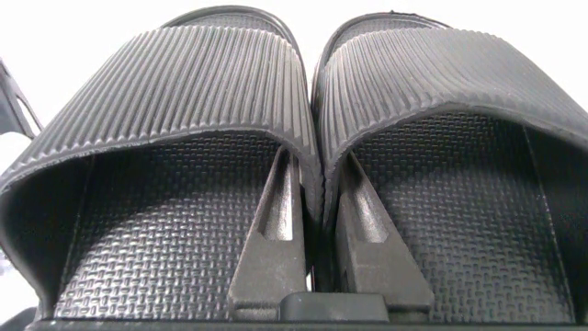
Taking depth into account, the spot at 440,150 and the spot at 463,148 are 1.1 cm apart.
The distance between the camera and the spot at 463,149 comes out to 12.2 cm.
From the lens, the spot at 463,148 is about 12.2 cm away.
